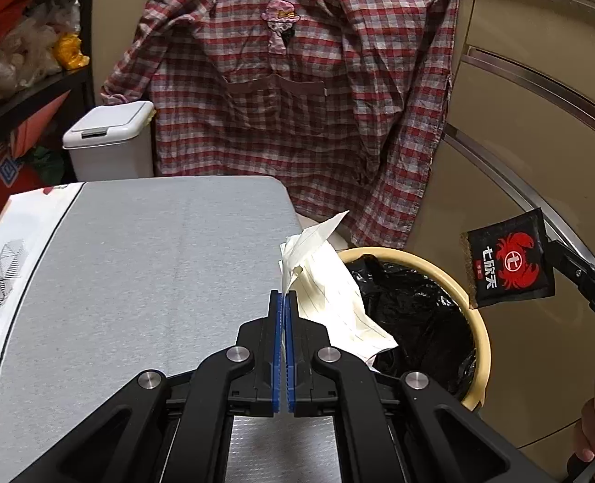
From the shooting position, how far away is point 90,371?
184 mm

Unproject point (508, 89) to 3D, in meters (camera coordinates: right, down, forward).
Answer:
(0.354, -0.244, 0.319)

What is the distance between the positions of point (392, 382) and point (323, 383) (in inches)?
0.84

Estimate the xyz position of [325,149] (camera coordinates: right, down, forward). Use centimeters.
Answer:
(8.0, -25.6, 75.6)

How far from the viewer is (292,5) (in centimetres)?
50.9

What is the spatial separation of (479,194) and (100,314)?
585mm

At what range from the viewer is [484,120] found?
1.275 ft

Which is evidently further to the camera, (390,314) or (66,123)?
(66,123)

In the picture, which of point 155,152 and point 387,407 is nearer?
point 387,407

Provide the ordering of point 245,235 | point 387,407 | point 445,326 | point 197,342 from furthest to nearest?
point 445,326, point 245,235, point 197,342, point 387,407

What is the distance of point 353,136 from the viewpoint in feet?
2.253

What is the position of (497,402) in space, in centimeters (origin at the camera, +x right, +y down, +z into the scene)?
(38.2, 31.0, 37.1)

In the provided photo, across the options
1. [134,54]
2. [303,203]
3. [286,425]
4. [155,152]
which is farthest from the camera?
[303,203]

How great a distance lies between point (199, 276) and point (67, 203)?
0.268 metres

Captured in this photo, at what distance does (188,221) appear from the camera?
1.159 feet

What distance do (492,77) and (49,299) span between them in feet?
2.359

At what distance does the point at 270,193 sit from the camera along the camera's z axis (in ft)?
1.401

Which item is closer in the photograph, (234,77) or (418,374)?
(418,374)

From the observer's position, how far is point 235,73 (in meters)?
0.637

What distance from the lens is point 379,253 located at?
0.403 m

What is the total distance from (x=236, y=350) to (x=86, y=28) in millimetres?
863

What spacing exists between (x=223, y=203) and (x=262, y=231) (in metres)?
0.078

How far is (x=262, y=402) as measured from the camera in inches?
2.58
